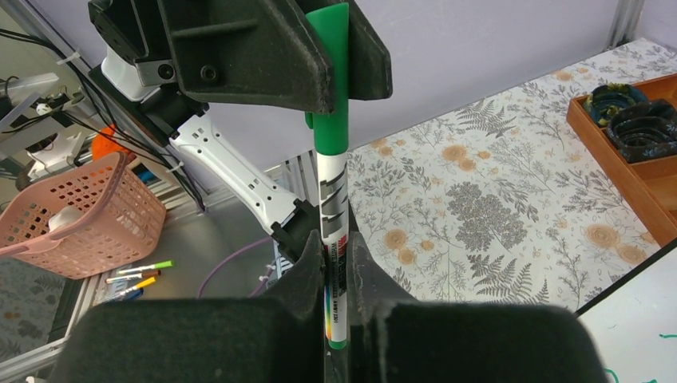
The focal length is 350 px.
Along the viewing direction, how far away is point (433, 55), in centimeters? approx. 70.9 centimeters
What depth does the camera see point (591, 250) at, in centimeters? approx. 48.9 centimeters
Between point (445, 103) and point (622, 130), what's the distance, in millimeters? approx. 350 millimeters
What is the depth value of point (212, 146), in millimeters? approx. 480 millimeters
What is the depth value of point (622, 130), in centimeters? approx. 53.8 centimeters
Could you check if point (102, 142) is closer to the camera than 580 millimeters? no
